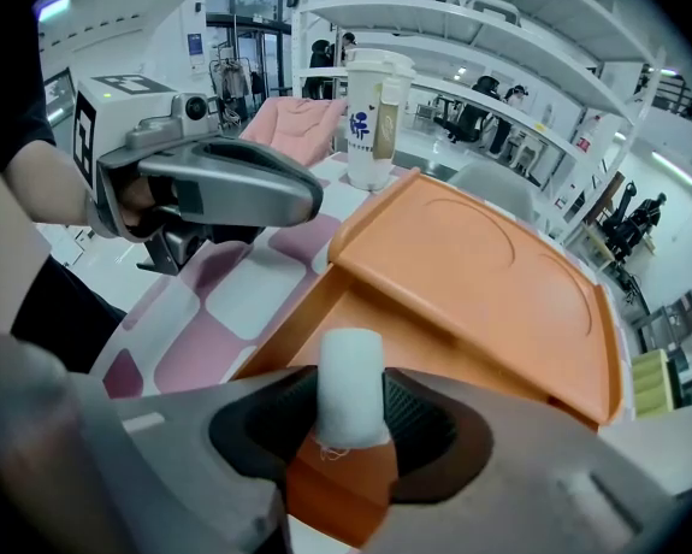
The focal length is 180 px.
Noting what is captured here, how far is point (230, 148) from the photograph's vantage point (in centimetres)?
10.2

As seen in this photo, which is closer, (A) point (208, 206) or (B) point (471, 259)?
(A) point (208, 206)

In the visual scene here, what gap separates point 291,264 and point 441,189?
169mm

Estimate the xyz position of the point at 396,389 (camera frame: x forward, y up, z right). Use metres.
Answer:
(0.078, -0.055, 0.024)

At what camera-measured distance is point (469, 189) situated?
475 millimetres

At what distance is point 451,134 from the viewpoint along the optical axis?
188.8 cm

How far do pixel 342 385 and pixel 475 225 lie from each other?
0.503 feet

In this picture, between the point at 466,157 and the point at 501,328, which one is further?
the point at 466,157

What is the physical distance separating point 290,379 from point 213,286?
0.147 meters

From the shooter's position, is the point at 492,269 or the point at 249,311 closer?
the point at 492,269

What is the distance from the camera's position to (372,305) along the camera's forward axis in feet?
0.492

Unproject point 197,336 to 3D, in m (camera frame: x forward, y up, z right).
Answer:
(0.134, -0.054, -0.134)

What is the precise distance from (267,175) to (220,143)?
0.217 feet

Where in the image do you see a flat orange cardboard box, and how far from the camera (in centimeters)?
(475, 335), 7.6 centimeters

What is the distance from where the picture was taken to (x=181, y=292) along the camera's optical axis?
0.159 metres

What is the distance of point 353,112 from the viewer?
0.631ft

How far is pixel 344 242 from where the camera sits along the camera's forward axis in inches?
3.99

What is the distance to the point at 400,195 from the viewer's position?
0.140 meters
